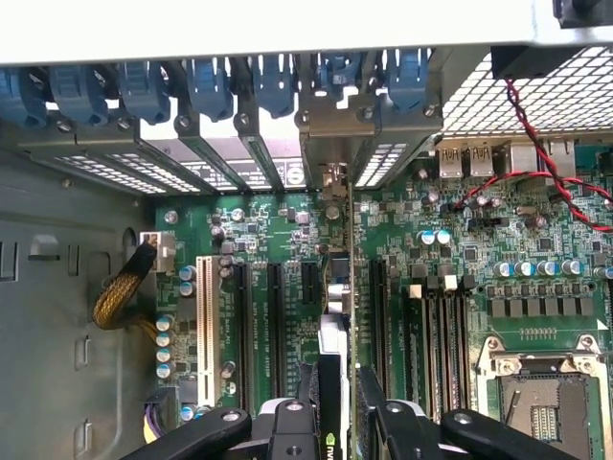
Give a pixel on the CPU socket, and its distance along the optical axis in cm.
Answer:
(542, 407), 22.0 cm

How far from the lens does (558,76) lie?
5.23 inches

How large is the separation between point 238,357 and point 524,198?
199 mm

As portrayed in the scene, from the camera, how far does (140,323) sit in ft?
0.717

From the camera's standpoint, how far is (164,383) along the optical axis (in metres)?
0.226

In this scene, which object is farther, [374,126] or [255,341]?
[255,341]

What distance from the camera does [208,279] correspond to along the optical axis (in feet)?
0.719

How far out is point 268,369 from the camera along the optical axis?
22.7 centimetres

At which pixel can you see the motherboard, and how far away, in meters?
(450, 279), 0.210 meters

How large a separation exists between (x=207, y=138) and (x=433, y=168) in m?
0.148

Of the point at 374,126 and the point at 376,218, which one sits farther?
the point at 376,218

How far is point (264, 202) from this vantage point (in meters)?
0.234

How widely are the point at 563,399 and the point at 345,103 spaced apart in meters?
0.220

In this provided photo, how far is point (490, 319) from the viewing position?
22.5 centimetres

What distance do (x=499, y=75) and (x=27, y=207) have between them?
16.6 cm

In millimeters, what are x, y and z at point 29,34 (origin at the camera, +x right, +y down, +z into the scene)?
(-62, -45, 84)

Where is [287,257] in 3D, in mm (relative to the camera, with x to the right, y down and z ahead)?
(-11, 14, 231)

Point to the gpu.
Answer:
(332, 335)

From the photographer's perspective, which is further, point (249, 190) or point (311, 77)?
point (249, 190)

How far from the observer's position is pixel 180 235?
0.233 m
